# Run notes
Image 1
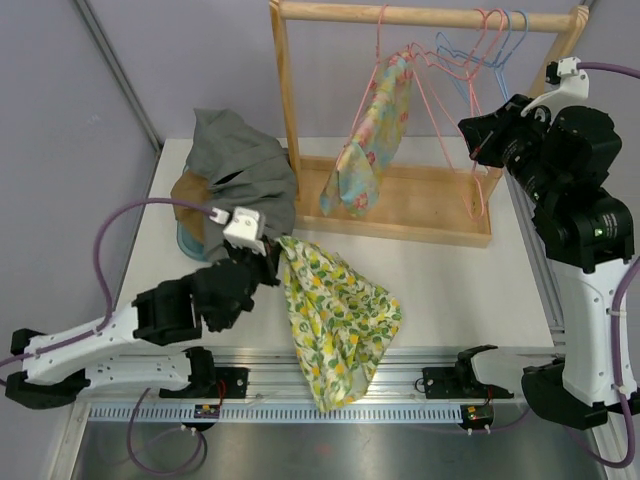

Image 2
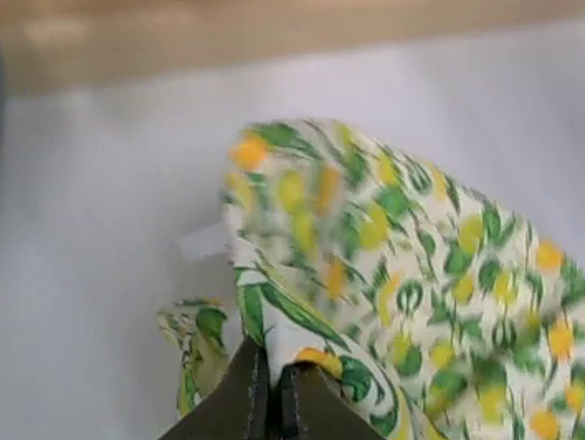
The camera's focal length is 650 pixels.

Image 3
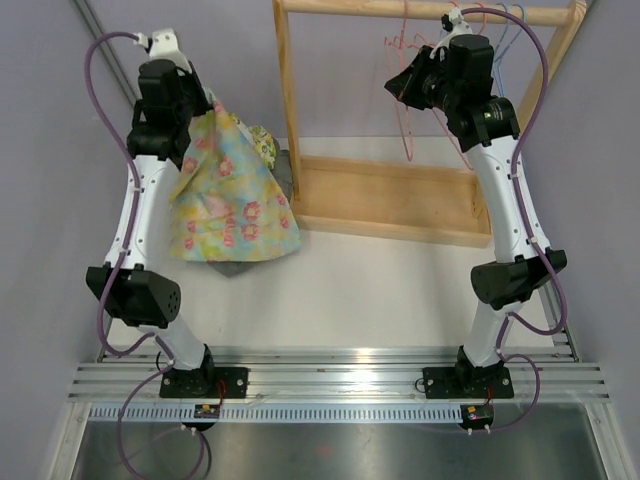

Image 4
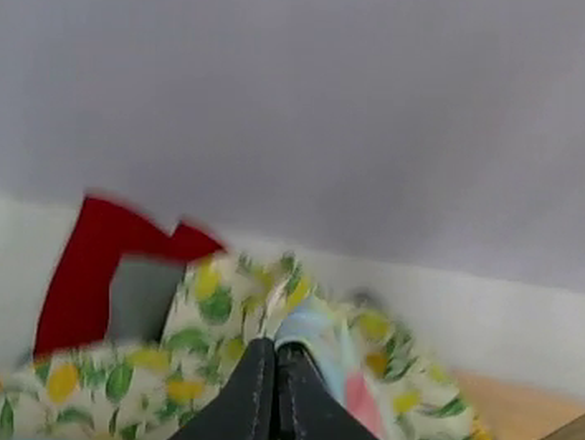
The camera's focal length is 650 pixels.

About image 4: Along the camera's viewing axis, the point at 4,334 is 52 centimeters out.
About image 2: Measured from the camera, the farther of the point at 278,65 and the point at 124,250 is the point at 278,65.
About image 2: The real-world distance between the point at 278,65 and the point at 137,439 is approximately 29 centimeters.
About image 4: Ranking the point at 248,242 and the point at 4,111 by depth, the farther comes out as the point at 248,242.
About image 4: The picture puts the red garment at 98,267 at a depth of 46 centimeters.
